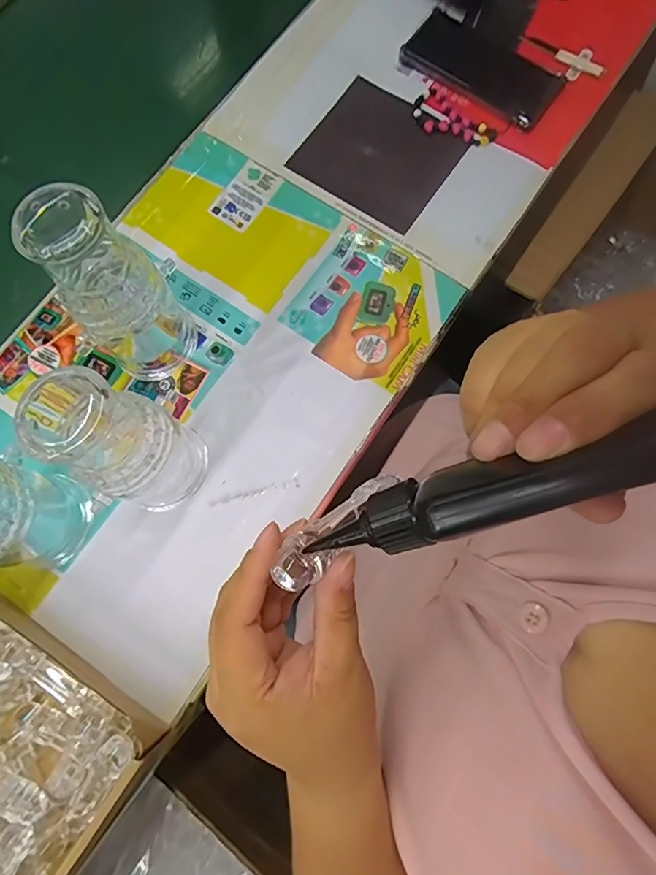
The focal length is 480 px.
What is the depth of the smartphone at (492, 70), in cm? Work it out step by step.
Opposite edges: (412, 35), (548, 108)
Physical span parallel to the image plane ≈ 16.6 cm
Span in pixels = sqrt((548 - 412)^2 + (108 - 35)^2) = 154 px
Distance = focal length * physical span / span in pixels = 480 * 16.6 / 154 = 51.7 cm
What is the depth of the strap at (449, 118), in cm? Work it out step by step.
Opposite edges: (427, 87), (494, 142)
Physical span parallel to the image plane ≈ 9.0 cm
Span in pixels = sqrt((494 - 427)^2 + (142 - 87)^2) = 87 px
Distance = focal length * physical span / span in pixels = 480 * 9.0 / 87 = 49.7 cm
